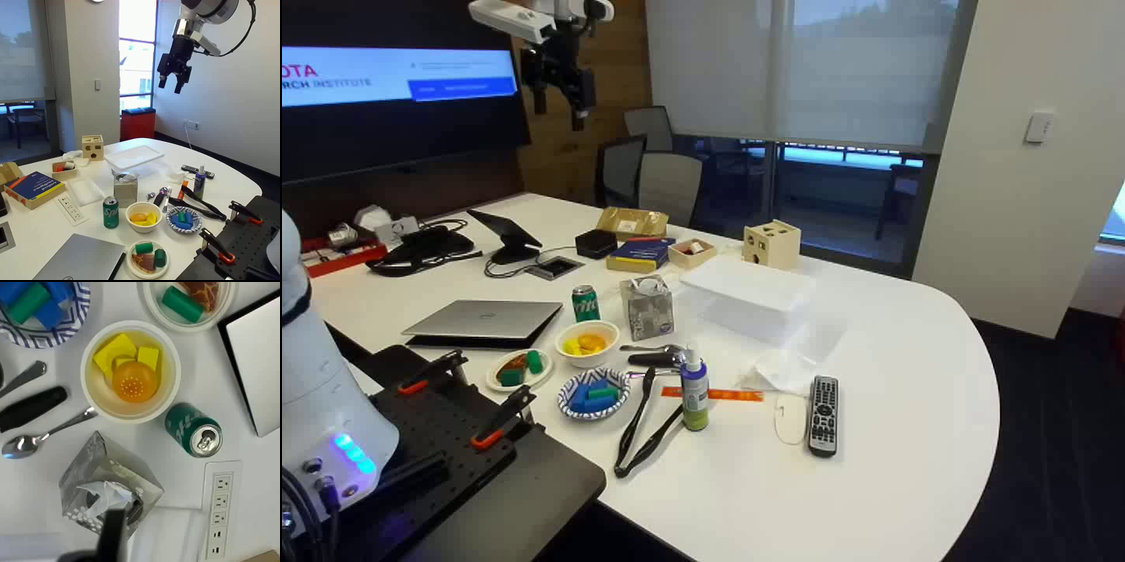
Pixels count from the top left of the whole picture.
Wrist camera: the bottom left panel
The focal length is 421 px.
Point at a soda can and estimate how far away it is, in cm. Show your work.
Pixel: (190, 429)
Endpoints: (182, 447), (204, 414)
Size in the image = √((204 − 182)² + (447 − 414)²) = 40 px
Actual size ≈ 6.2 cm
Distance from the camera = focal length × actual size / size in the image = 421 × 6.2 / 40 = 65.3 cm
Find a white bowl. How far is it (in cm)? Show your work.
Pixel: (129, 411)
Endpoints: (130, 320), (130, 422)
Size in the image = 422 − 320 = 102 px
Actual size ≈ 15.0 cm
Distance from the camera = focal length × actual size / size in the image = 421 × 15.0 / 102 = 61.9 cm
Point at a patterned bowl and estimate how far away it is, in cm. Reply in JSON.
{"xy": [32, 339], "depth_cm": 59.8}
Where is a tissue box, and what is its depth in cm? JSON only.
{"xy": [103, 471], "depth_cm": 66.4}
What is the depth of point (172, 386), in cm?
66.5
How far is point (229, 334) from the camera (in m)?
0.67
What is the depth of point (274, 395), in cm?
73.9
